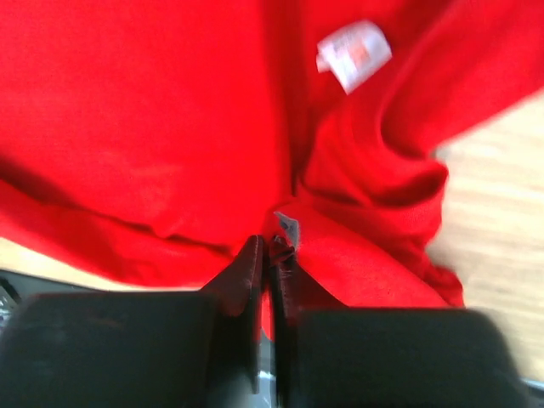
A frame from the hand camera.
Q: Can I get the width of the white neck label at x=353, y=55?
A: My estimate is 2.6 centimetres.
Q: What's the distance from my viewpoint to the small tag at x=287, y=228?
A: 13.1 centimetres, roughly.
